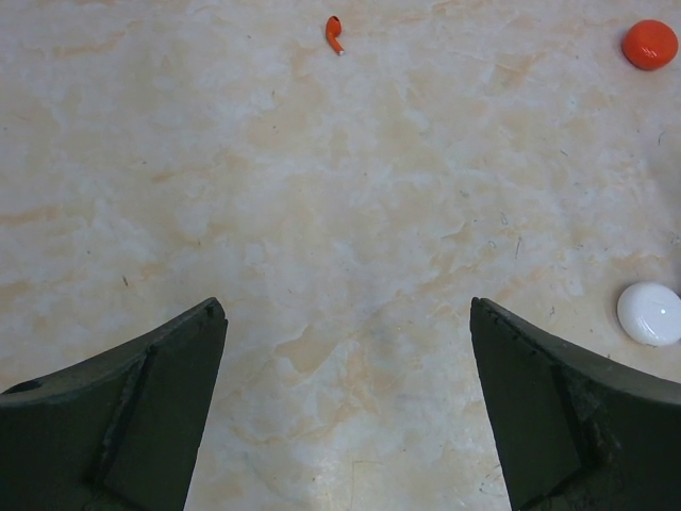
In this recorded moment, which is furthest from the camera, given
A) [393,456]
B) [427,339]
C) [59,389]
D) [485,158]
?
[485,158]

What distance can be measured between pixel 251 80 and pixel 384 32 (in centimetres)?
13.1

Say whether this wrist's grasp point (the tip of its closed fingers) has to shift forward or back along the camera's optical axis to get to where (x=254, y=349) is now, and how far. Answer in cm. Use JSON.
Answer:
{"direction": "forward", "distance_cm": 13.7}

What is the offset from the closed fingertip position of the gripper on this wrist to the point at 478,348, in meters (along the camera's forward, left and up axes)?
(-0.009, -0.044, -0.012)

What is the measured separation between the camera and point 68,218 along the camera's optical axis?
0.970ft

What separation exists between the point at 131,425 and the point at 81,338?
23.2 centimetres

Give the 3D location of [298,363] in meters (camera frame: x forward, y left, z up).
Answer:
(0.287, 0.033, -0.074)

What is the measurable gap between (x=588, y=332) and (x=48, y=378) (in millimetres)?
344

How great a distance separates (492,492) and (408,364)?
100 mm

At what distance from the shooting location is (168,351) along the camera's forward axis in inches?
4.02

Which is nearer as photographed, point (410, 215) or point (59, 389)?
point (59, 389)

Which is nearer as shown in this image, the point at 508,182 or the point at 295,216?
the point at 295,216

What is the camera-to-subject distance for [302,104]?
0.345m

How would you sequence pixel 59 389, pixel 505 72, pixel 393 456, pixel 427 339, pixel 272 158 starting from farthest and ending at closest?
1. pixel 505 72
2. pixel 272 158
3. pixel 427 339
4. pixel 393 456
5. pixel 59 389

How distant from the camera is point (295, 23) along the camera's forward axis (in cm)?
36.7

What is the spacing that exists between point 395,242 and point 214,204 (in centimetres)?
14.0

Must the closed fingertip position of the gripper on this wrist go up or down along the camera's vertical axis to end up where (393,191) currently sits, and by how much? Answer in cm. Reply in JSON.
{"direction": "up", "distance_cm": 7.1}

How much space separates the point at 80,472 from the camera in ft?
0.226

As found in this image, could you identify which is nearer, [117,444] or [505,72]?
[117,444]

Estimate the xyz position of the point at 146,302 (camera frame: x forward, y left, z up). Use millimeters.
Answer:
(286, 138, -32)

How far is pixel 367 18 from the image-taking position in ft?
1.242

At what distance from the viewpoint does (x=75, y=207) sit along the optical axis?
0.298 meters

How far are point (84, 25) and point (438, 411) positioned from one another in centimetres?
41.6

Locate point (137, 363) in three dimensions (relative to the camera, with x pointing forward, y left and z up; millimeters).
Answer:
(89, 45, -23)

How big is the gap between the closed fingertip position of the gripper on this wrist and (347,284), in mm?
157

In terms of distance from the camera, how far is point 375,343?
297 millimetres

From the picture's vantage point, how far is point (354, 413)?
28.2 cm
